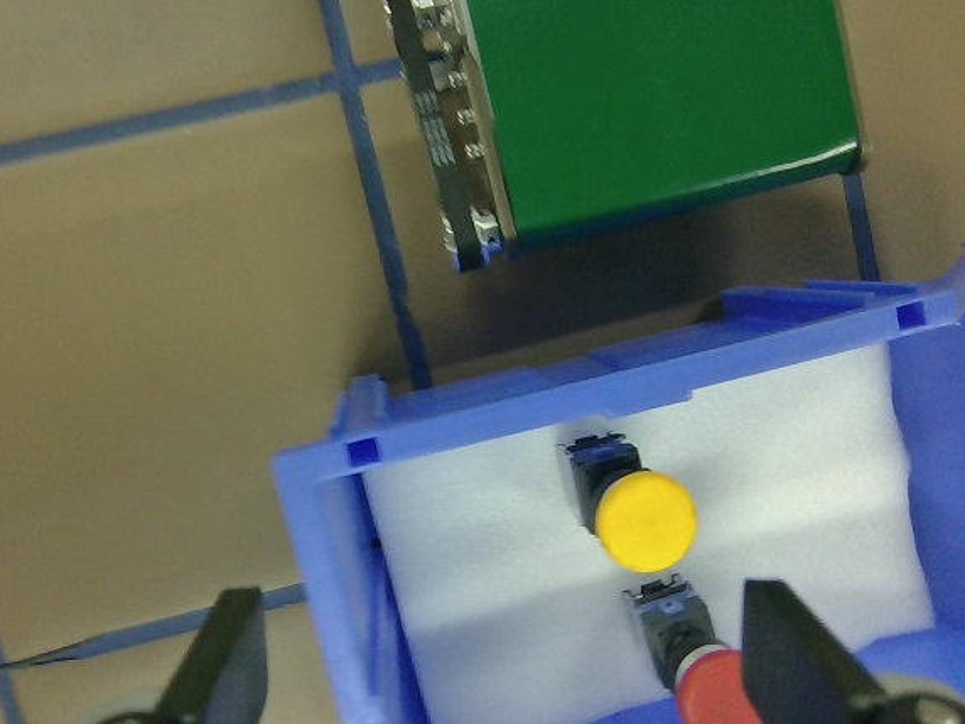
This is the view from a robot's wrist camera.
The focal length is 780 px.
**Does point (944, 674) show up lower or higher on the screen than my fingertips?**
Lower.

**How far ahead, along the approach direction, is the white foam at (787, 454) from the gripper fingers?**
0.22 m.

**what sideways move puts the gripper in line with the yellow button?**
Right by 0.06 m.

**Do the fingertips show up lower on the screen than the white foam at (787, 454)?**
Yes.

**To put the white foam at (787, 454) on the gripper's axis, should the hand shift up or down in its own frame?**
Down.

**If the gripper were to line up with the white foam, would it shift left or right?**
Right.

